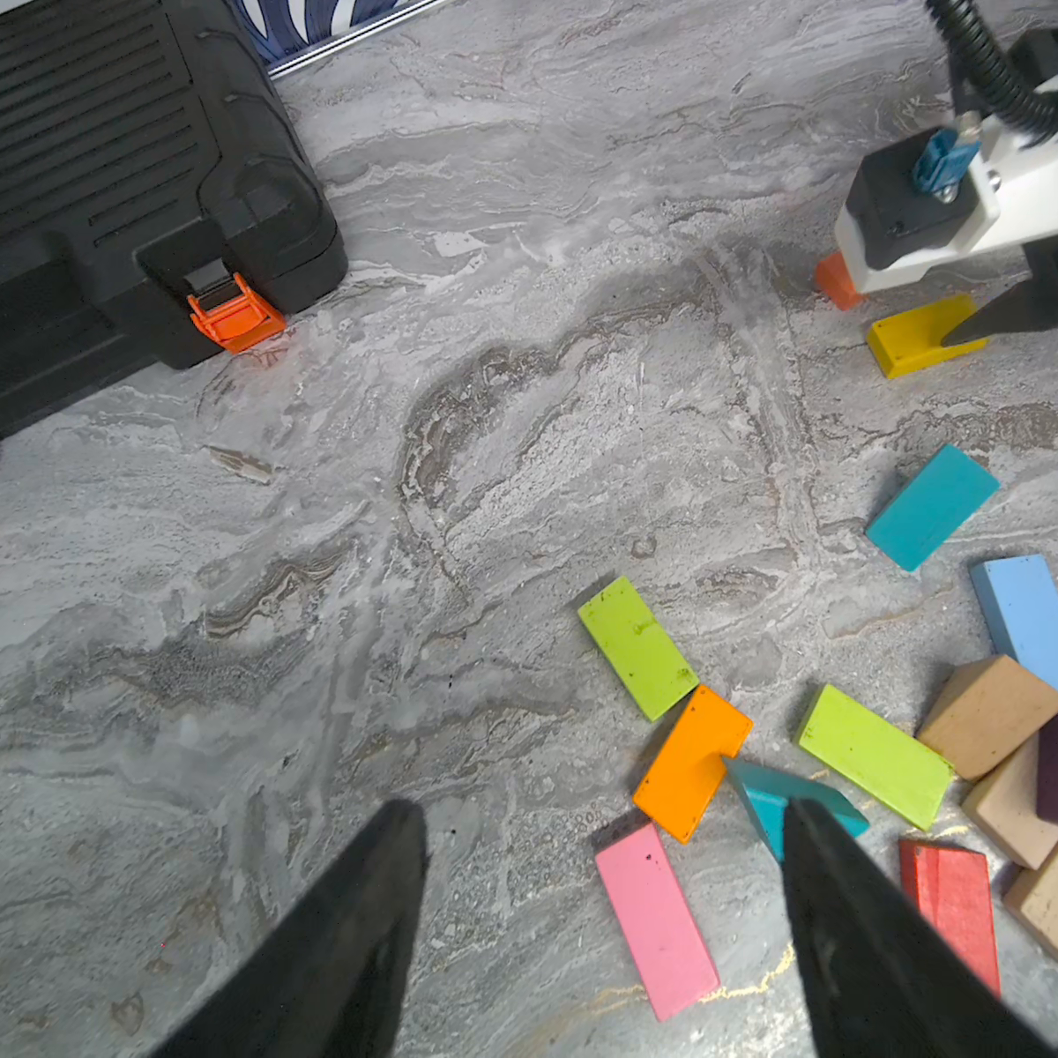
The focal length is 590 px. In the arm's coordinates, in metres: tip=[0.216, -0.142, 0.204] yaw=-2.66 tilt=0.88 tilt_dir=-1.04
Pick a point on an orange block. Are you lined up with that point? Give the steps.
Orange block: at (678, 787)
Going straight down, the gripper lands at: (630, 793)
Error right in the image ~ 0.021 m
Error up in the image ~ 0.003 m
Image right, in the arm's axes = (cos(yaw), sin(yaw)) = (cos(-2.66), sin(-2.66)) = (-0.886, -0.463)
Image up, in the arm's axes = (-sin(yaw), cos(yaw)) = (0.463, -0.886)
Move = error right * image right + error up * image up = 0.021 * (-0.886, -0.463) + 0.003 * (0.463, -0.886) = (-0.017, -0.012) m
New position = tip + move = (0.216, -0.142) + (-0.017, -0.012) = (0.199, -0.154) m
Distance to move = sqrt((-0.017)**2 + (-0.012)**2) = 0.021 m
Lined up (within 0.02 m)? 0.021 >= 0.02, so no
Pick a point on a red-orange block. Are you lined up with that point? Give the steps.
Red-orange block: at (942, 875)
Going straight down, the gripper lands at: (630, 793)
Error right in the image ~ 0.128 m
Error up in the image ~ -0.029 m
Image right, in the arm's axes = (cos(yaw), sin(yaw)) = (cos(-2.66), sin(-2.66)) = (-0.886, -0.463)
Image up, in the arm's axes = (-sin(yaw), cos(yaw)) = (0.463, -0.886)
Move = error right * image right + error up * image up = 0.128 * (-0.886, -0.463) + (-0.029) * (0.463, -0.886) = (-0.127, -0.034) m
New position = tip + move = (0.216, -0.142) + (-0.127, -0.034) = (0.089, -0.176) m
Distance to move = sqrt((-0.127)**2 + (-0.034)**2) = 0.131 m
Lined up (within 0.02 m)? 0.131 >= 0.02, so no
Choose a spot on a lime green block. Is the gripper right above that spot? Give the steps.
Lime green block: at (630, 637)
Going straight down, the gripper lands at: (630, 793)
Error right in the image ~ 0.001 m
Error up in the image ~ 0.065 m
Image right, in the arm's axes = (cos(yaw), sin(yaw)) = (cos(-2.66), sin(-2.66)) = (-0.886, -0.463)
Image up, in the arm's axes = (-sin(yaw), cos(yaw)) = (0.463, -0.886)
Move = error right * image right + error up * image up = 0.001 * (-0.886, -0.463) + 0.065 * (0.463, -0.886) = (0.029, -0.058) m
New position = tip + move = (0.216, -0.142) + (0.029, -0.058) = (0.245, -0.200) m
Distance to move = sqrt(0.029**2 + (-0.058)**2) = 0.065 m
Lined up (within 0.02 m)? 0.065 >= 0.02, so no
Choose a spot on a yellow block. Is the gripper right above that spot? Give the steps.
Yellow block: at (907, 336)
Going straight down, the gripper lands at: (630, 793)
Error right in the image ~ 0.160 m
Error up in the image ~ 0.218 m
Image right, in the arm's axes = (cos(yaw), sin(yaw)) = (cos(-2.66), sin(-2.66)) = (-0.886, -0.463)
Image up, in the arm's axes = (-sin(yaw), cos(yaw)) = (0.463, -0.886)
Move = error right * image right + error up * image up = 0.160 * (-0.886, -0.463) + 0.218 * (0.463, -0.886) = (-0.041, -0.267) m
New position = tip + move = (0.216, -0.142) + (-0.041, -0.267) = (0.175, -0.409) m
Distance to move = sqrt((-0.041)**2 + (-0.267)**2) = 0.270 m
Lined up (within 0.02 m)? 0.270 >= 0.02, so no
